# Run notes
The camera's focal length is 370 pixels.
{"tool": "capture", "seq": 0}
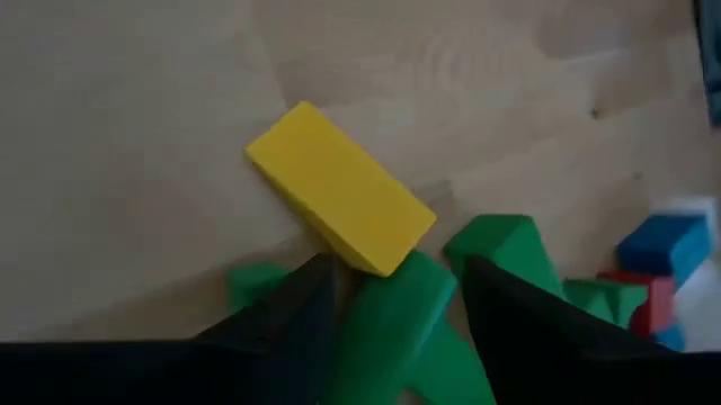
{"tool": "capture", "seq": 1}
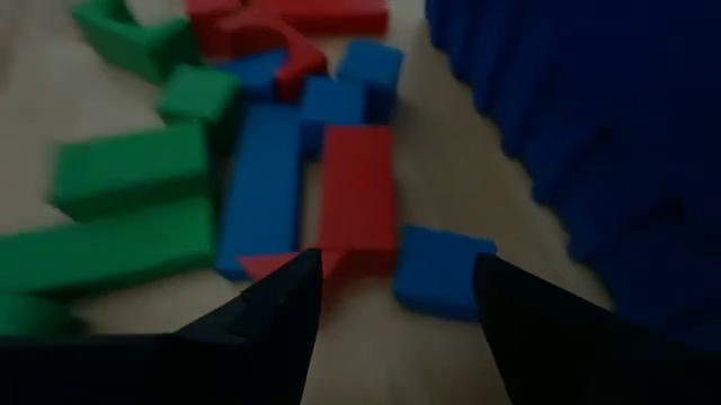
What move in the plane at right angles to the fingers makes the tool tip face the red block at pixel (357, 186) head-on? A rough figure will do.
13 mm left / 9 mm up

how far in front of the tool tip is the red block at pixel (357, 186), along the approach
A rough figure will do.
~49 mm

